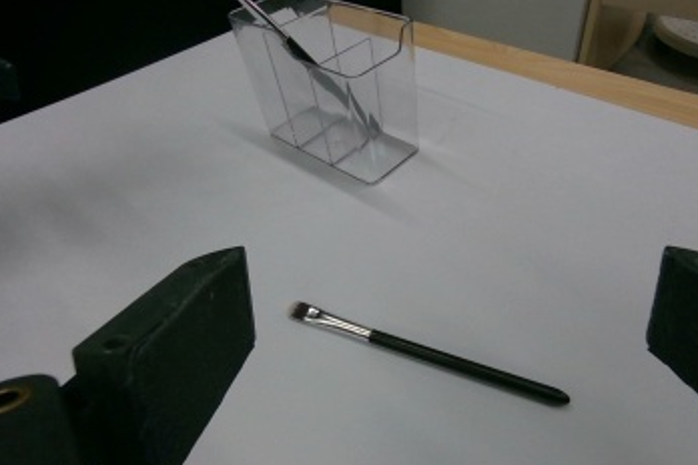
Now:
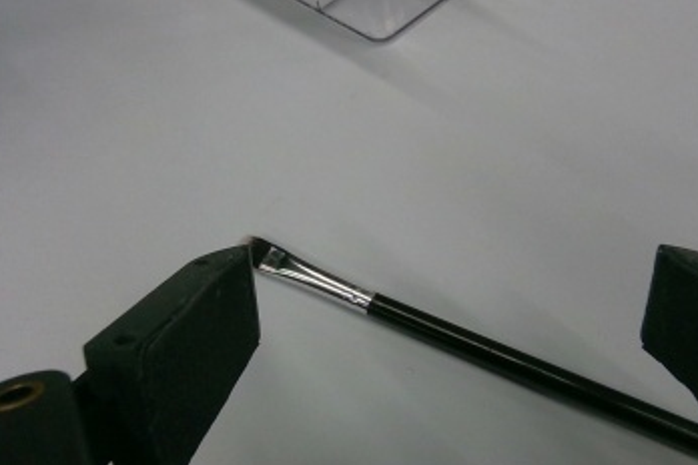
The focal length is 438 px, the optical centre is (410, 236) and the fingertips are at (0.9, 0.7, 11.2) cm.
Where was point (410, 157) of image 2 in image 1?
[392, 252]
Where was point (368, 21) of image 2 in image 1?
[363, 171]
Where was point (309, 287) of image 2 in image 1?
[332, 328]
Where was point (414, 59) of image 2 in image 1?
[393, 194]
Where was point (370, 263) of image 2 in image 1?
[384, 317]
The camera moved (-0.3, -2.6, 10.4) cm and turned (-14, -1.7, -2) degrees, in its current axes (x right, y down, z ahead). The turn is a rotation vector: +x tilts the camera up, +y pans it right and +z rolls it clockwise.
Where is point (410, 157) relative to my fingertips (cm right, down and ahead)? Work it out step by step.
Same point in image 1: (392, 252)
Lens distortion: small, but the parallax is too slight for a reliable depth
Depth by eye ≈ 16.6 cm
Right of the camera = (x - centre x) · depth / focal length = (410 - 410) · 16.6 / 438 = 0.0 cm
Down from the camera = (y - centre y) · depth / focal length = (157 - 236) · 16.6 / 438 = -3.0 cm
Offset = (right, down, depth) - fingertips = (0.0, -3.0, 16.6) - (0.9, 0.7, 11.2) = (-0.9, -3.7, 5.4) cm
If I closed now, would that point be between the fingertips? no
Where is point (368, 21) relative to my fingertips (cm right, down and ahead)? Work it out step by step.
Same point in image 1: (363, 171)
Lens distortion: small, but the parallax is too slight for a reliable depth
Depth by eye ≈ 20.1 cm
Right of the camera = (x - centre x) · depth / focal length = (368 - 410) · 20.1 / 438 = -1.9 cm
Down from the camera = (y - centre y) · depth / focal length = (21 - 236) · 20.1 / 438 = -9.9 cm
Offset = (right, down, depth) - fingertips = (-1.9, -9.9, 20.1) - (0.9, 0.7, 11.2) = (-2.8, -10.6, 8.9) cm
If I closed now, would that point be between the fingertips? no
